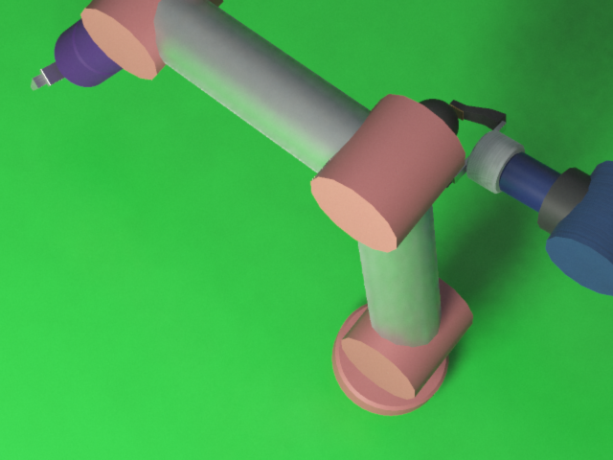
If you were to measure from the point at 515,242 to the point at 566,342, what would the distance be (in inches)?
5.48

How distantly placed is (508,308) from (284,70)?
0.56m

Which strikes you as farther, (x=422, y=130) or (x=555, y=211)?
(x=555, y=211)

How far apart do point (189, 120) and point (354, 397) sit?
406mm

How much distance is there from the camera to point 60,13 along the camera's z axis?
2.32 metres

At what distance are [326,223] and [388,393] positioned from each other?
0.23 metres

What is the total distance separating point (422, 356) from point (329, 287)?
0.756ft

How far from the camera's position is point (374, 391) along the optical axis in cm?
217.9

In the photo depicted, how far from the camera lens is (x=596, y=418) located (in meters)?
2.24

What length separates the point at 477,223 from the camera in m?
2.30

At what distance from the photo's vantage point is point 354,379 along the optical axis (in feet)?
7.15

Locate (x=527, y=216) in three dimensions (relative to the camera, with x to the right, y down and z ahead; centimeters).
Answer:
(27.6, -1.7, 231.3)

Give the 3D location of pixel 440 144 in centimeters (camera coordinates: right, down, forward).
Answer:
(12.7, -8.2, 176.3)

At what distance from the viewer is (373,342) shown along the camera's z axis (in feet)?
6.72

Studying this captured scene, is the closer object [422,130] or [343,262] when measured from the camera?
[422,130]

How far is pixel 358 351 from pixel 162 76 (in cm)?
46.5

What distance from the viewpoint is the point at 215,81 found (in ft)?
6.16

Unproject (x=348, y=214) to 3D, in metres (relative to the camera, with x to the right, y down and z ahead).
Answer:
(0.040, -0.015, 1.784)

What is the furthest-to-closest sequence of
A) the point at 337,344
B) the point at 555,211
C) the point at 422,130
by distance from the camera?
the point at 337,344
the point at 555,211
the point at 422,130

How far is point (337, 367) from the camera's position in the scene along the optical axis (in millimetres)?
2186

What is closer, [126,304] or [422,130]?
[422,130]

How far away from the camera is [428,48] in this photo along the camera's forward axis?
93.29 inches

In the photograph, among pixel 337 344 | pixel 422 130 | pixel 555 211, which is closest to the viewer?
pixel 422 130
